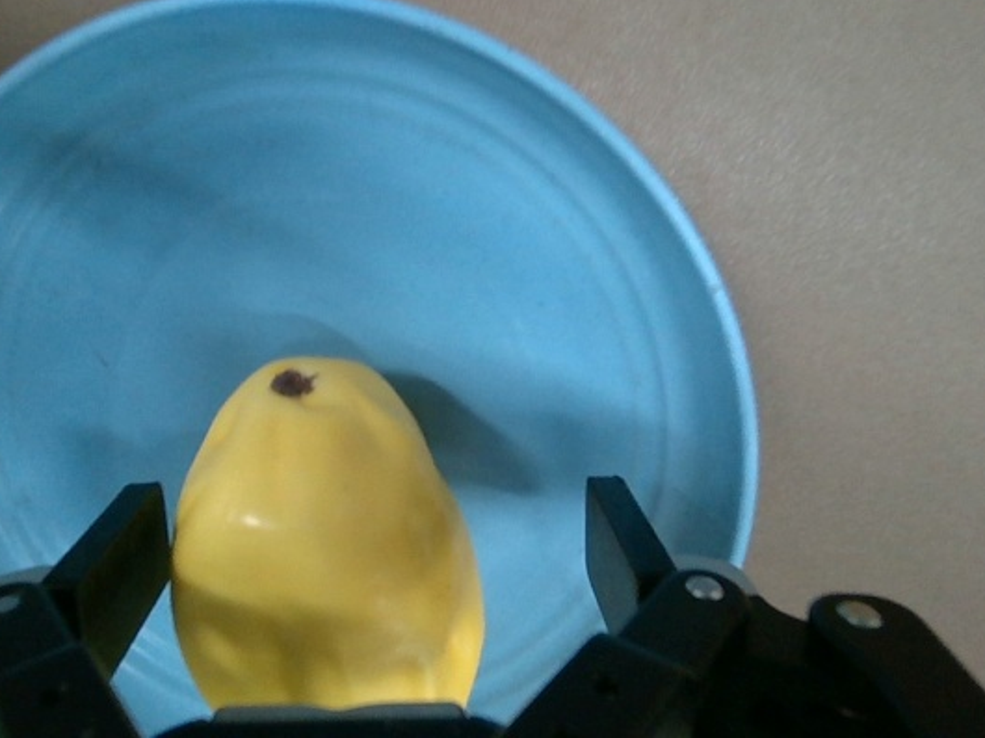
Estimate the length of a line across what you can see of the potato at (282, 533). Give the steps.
True size ≈ 5.8 cm
Opposite edges: (175, 533), (469, 533)
Size in pixels = 469 - 175 = 294 px
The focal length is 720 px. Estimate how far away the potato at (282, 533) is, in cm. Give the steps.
Depth = focal length × true size / size in pixels = 720 × 5.8 / 294 = 14.2 cm
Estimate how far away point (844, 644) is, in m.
0.091
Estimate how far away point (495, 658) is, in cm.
17.2
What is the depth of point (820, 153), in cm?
15.0
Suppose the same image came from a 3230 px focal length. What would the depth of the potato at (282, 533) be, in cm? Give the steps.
Depth = focal length × true size / size in pixels = 3230 × 5.8 / 294 = 63.7 cm
